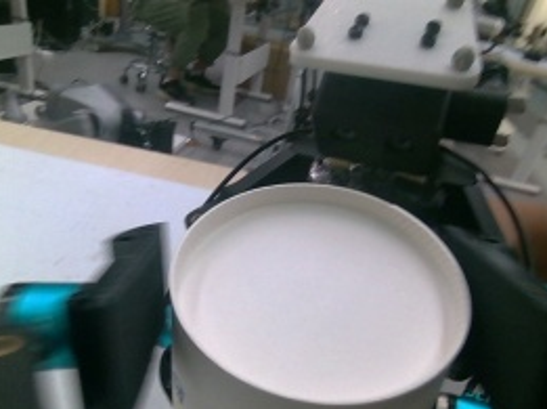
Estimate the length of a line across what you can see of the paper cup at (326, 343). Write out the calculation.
Real size ≈ 5.1 cm
Endpoints: (174, 343), (462, 343)
Apparent size = 462 - 174 = 288 px
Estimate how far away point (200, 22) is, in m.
2.705
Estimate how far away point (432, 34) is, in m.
0.128
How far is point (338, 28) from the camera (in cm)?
13.7
